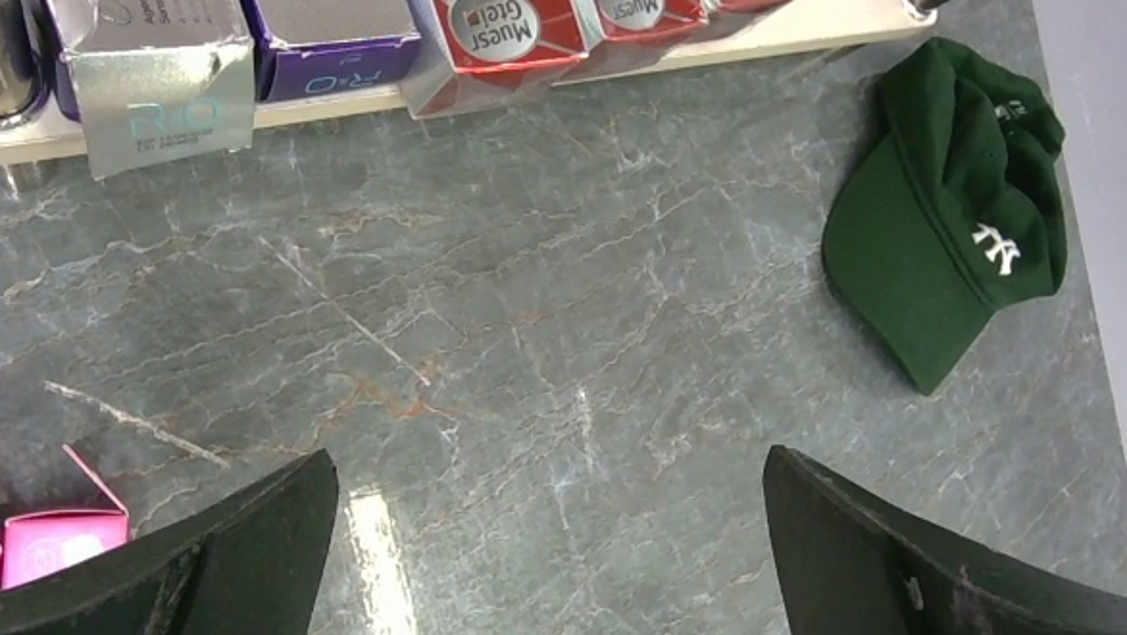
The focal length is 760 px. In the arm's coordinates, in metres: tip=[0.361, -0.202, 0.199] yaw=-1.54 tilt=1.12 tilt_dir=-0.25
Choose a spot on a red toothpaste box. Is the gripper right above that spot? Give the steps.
Red toothpaste box: at (504, 16)
Spot straight below the gripper: (329, 490)
Offset right in the image ≈ 0.025 m
Offset up in the image ≈ 0.155 m
Image right, in the arm's axes = (cos(yaw), sin(yaw)) = (cos(-1.54), sin(-1.54)) = (0.031, -1.000)
Image up, in the arm's axes = (-sin(yaw), cos(yaw)) = (1.000, 0.031)
Move = offset right * image right + offset up * image up = 0.025 * (0.031, -1.000) + 0.155 * (1.000, 0.031) = (0.156, -0.020) m
Goal = tip + move = (0.361, -0.202) + (0.156, -0.020) = (0.517, -0.222) m
Length of the move = sqrt(0.156^2 + (-0.020)^2) = 0.157 m
Lined up (within 0.02 m)? 0.157 >= 0.02, so no
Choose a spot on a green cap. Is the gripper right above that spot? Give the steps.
Green cap: at (945, 224)
Spot straight below the gripper: (329, 490)
Offset right in the image ≈ 0.353 m
Offset up in the image ≈ 0.162 m
Image right, in the arm's axes = (cos(yaw), sin(yaw)) = (cos(-1.54), sin(-1.54)) = (0.031, -1.000)
Image up, in the arm's axes = (-sin(yaw), cos(yaw)) = (1.000, 0.031)
Move = offset right * image right + offset up * image up = 0.353 * (0.031, -1.000) + 0.162 * (1.000, 0.031) = (0.173, -0.348) m
Goal = tip + move = (0.361, -0.202) + (0.173, -0.348) = (0.534, -0.550) m
Length of the move = sqrt(0.173^2 + (-0.348)^2) = 0.389 m
Lined up (within 0.02 m)? 0.389 >= 0.02, so no
